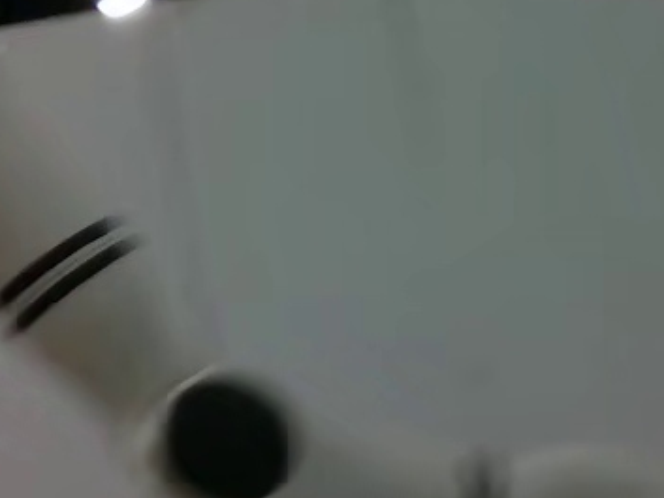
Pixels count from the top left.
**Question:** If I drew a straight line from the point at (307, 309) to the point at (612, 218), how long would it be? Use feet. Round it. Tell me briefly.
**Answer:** 1 ft

